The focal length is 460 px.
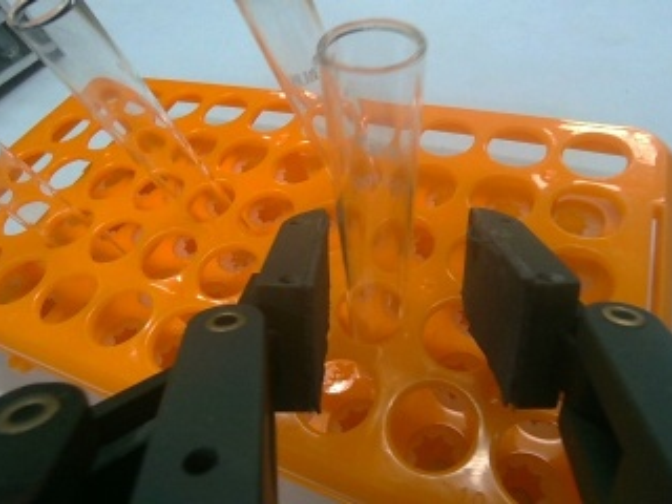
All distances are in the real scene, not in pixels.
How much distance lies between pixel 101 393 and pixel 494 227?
4.20 inches

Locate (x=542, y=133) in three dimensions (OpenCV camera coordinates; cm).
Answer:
(6.5, -3.7, 13.9)

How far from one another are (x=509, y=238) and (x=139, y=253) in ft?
0.361

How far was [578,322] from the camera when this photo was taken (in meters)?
0.070

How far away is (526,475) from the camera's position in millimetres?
89

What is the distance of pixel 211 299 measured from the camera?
0.419ft

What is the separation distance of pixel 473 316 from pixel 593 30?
0.237 metres

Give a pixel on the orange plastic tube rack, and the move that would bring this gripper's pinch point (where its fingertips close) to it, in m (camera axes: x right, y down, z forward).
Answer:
(610,198), offset (0.059, -0.021, 0.008)

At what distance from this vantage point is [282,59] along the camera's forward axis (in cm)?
10.1

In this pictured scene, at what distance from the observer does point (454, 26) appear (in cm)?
27.8

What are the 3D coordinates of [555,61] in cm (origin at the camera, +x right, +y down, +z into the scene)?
(11.8, -10.2, 23.7)

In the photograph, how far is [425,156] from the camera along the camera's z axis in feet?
0.473

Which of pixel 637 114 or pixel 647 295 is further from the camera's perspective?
pixel 637 114

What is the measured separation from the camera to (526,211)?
128mm

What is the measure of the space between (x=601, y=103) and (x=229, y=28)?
0.258 metres

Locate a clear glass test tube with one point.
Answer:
(370, 158)

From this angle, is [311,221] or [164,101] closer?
[311,221]

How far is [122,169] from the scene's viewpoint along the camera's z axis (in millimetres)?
174

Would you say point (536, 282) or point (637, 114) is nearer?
point (536, 282)
